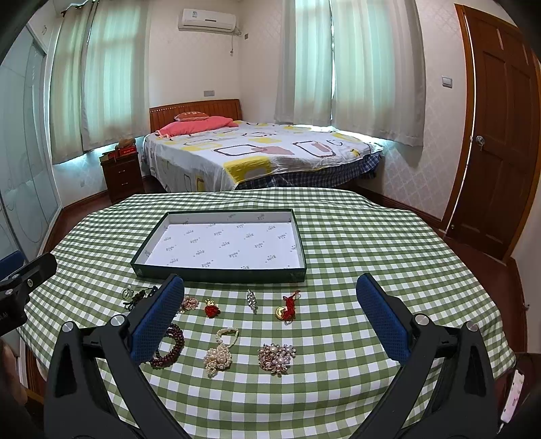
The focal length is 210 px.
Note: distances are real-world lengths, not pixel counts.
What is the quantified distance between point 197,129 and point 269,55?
1.330 m

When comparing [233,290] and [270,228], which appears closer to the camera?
[233,290]

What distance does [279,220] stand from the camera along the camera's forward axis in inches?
20.27

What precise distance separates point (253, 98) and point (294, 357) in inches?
116.90

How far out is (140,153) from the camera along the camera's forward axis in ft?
6.843

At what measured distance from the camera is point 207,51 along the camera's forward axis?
2.128m

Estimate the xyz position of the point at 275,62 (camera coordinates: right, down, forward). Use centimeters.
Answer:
(5.9, -188.9, 202.8)

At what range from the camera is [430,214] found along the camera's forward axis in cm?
139.4

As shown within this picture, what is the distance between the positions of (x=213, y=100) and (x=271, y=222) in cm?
271.0

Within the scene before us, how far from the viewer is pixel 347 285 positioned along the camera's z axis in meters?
0.337

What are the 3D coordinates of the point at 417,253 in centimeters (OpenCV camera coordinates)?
(34.8, 8.3, 40.0)

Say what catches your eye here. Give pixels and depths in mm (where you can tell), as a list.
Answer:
- slim crystal brooch (252, 301): 305 mm
- round flower brooch (276, 358): 217 mm
- red pendant (211, 309): 284 mm
- shallow green tray (220, 272): 329 mm
- red knot charm (289, 309): 285 mm
- pearl bracelet (220, 355)

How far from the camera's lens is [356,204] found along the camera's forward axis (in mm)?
654

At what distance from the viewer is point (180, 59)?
1967 millimetres

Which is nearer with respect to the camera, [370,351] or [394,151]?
[370,351]

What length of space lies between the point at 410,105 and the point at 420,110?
0.302 ft

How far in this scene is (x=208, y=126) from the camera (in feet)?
6.932

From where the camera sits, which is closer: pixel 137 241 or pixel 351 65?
pixel 137 241
